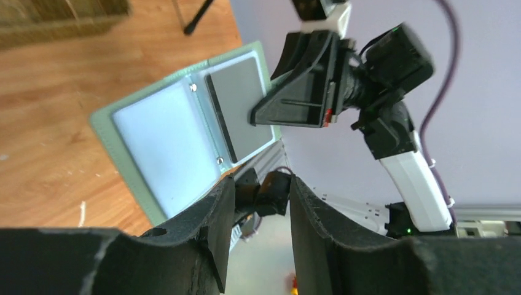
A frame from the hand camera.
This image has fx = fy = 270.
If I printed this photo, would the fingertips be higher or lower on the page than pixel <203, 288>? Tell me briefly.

In the photo, the fingertips appear higher than pixel <203, 288>.

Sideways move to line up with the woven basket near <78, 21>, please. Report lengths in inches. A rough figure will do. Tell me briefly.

Measured left/right from the fingertips, the woven basket near <78, 21> sits 9 in left.

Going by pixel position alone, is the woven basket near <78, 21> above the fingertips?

Yes.

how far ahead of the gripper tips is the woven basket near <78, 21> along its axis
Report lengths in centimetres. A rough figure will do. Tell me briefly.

The axial distance from the jaws to the woven basket near <78, 21> is 23 cm.

